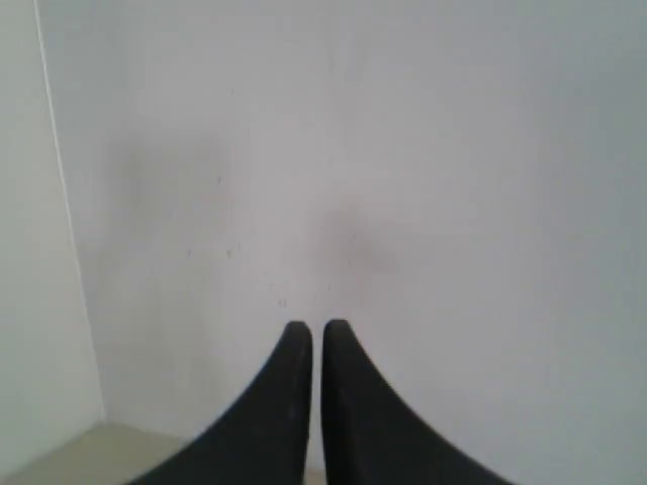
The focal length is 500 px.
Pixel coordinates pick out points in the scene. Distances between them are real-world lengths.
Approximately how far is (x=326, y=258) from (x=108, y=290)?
55.7 centimetres

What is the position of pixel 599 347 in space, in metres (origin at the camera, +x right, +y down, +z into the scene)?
(0.355, 0.160, 0.642)

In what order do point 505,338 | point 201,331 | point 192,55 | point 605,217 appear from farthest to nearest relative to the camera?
1. point 201,331
2. point 192,55
3. point 505,338
4. point 605,217

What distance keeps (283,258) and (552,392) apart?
0.45 m

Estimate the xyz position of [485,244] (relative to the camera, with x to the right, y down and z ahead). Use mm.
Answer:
(225, 30, 686)

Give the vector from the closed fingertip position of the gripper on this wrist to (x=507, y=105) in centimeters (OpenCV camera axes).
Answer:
(23.9, -18.1, 52.2)

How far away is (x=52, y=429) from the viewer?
3.532 feet

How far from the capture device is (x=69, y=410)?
1112 mm

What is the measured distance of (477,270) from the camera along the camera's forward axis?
69.9cm

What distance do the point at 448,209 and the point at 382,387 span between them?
2.104 feet

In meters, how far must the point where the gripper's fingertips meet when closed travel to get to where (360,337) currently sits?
0.71

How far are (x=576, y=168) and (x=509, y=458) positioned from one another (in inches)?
16.81

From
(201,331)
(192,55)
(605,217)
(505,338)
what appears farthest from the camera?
(201,331)

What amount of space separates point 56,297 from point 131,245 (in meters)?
0.22

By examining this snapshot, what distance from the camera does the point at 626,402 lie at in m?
0.64

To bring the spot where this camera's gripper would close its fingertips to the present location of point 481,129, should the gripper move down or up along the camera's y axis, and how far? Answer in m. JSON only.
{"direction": "up", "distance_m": 0.154}

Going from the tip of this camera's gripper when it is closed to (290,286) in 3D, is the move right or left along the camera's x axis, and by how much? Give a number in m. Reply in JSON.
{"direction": "left", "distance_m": 0.053}

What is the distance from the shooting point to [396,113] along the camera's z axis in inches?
28.11

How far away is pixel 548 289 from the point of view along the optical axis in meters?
0.66

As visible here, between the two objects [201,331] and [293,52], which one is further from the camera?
[201,331]

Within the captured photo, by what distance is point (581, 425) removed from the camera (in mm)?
672

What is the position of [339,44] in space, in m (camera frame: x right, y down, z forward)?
(0.026, -0.262, 0.740)

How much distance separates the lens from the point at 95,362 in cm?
116.7

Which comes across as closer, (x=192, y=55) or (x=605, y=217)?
(x=605, y=217)

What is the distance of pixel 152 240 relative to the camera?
1005 millimetres

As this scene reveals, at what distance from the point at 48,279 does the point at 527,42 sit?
39.88 inches

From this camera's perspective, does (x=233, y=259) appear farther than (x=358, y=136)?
Yes
